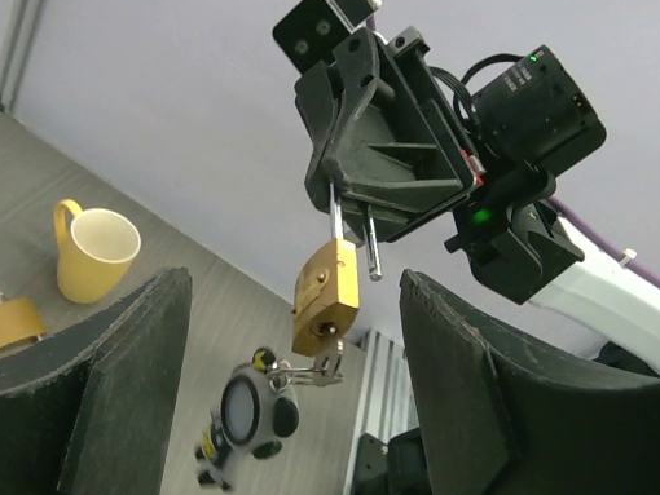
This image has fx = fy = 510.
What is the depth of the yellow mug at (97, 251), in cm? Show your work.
True size ~ 10.9 cm
Endpoints: (95, 208), (101, 297)
Size in pixels = sqrt((101 - 95)**2 + (297 - 208)**2) = 89 px
Depth = focal length * true size / size in pixels = 510 * 10.9 / 89 = 62.5 cm
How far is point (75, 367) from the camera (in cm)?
7.6
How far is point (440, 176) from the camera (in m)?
0.236
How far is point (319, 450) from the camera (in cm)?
67.3
